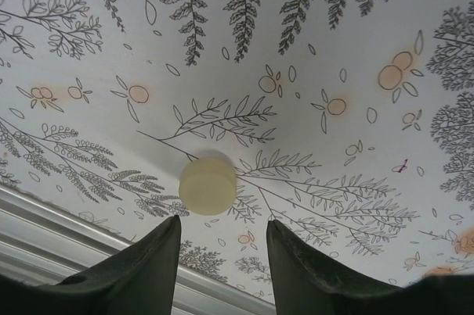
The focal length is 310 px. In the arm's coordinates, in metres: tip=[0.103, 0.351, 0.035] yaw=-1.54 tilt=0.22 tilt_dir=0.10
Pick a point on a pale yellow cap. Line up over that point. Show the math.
Pale yellow cap: pixel (208, 180)
Where the gripper would land: (223, 205)
Gap right in the image ≈ -0.008 m
Gap up in the image ≈ 0.015 m
Image right, in the arm's axes = (cos(yaw), sin(yaw)) = (cos(-1.54), sin(-1.54)) = (0.031, -1.000)
Image up, in the arm's axes = (-sin(yaw), cos(yaw)) = (1.000, 0.031)
Move = gap right × image right + gap up × image up = -0.008 × (0.031, -1.000) + 0.015 × (1.000, 0.031) = (0.015, 0.008) m
Target = tip + move = (0.103, 0.351) + (0.015, 0.008) = (0.118, 0.359) m
Length of the move = √(0.015² + 0.008²) = 0.017 m
Lined up to begin with (within 0.02 m)? 0.017 < 0.02, so yes
